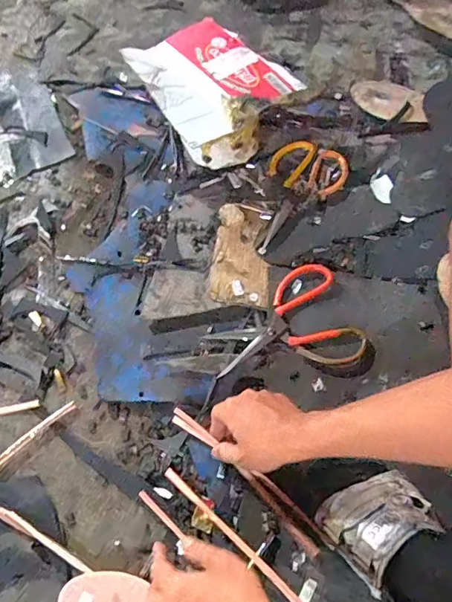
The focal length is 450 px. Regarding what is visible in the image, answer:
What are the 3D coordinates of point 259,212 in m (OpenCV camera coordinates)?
(0.050, -0.133, 0.686)

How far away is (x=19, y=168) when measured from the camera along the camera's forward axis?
2.408ft

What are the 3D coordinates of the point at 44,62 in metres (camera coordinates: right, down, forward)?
(-0.329, -0.431, 0.823)

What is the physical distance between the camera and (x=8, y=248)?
675 mm

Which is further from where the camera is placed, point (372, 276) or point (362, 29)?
point (362, 29)

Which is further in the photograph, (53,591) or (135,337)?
(135,337)

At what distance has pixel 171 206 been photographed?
2.294 feet

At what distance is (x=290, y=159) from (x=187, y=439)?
1.482ft

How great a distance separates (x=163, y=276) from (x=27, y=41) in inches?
22.99

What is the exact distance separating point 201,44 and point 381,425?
24.32 inches

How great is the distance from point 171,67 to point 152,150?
0.13 m

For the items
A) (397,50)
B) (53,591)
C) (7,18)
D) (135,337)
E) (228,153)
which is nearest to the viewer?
(53,591)

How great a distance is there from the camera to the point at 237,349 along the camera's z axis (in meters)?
0.59

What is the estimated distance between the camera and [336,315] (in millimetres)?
589

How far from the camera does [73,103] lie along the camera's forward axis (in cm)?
78.0

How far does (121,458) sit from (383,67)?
0.77m

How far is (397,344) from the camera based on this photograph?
1.873ft

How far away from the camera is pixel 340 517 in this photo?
45.0 cm

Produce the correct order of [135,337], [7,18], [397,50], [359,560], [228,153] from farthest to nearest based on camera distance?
[7,18] > [397,50] > [228,153] > [135,337] > [359,560]

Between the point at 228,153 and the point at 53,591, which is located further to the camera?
the point at 228,153

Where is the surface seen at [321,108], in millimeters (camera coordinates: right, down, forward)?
(158, -320, 754)

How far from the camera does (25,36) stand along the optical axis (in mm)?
864

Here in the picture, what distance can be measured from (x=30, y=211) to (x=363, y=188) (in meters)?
0.51
